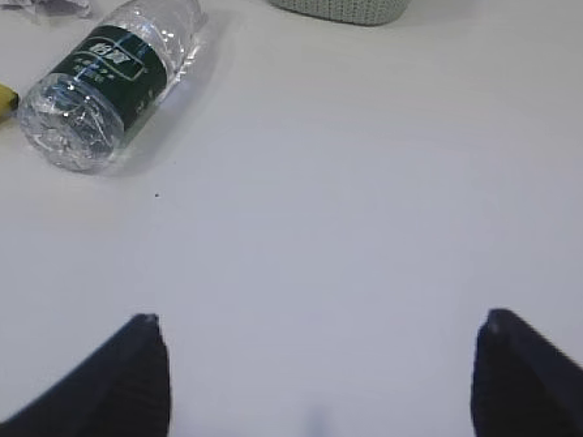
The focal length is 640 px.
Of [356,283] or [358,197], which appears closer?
[356,283]

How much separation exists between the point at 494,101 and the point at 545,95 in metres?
0.041

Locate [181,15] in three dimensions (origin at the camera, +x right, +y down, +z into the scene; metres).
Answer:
(-0.080, -0.149, 0.468)

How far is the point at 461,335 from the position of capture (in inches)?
14.20

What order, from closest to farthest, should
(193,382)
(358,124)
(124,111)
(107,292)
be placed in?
(193,382), (107,292), (124,111), (358,124)

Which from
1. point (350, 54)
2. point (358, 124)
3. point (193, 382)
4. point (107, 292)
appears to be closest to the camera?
point (193, 382)

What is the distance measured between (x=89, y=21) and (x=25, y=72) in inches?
2.79

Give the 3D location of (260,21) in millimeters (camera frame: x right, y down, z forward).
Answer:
(-26, -162, 524)

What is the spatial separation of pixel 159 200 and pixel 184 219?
23 mm

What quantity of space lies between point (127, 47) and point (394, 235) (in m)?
0.209

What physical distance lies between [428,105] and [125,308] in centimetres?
25.8

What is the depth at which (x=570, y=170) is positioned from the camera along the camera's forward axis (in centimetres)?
43.4

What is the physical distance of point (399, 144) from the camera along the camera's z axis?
44.6 cm

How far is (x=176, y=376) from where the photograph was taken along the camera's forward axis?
346 mm

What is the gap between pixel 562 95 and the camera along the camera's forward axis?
18.86 inches

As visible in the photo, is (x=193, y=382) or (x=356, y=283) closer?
(x=193, y=382)

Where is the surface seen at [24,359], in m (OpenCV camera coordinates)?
(-0.140, 0.074, 0.351)

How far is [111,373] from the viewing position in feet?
0.307

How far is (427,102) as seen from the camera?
472mm

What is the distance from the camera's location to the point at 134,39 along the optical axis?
1.387 ft

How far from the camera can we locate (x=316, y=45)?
509 mm

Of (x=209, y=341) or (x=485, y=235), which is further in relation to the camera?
(x=485, y=235)

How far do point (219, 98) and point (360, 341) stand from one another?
0.213m
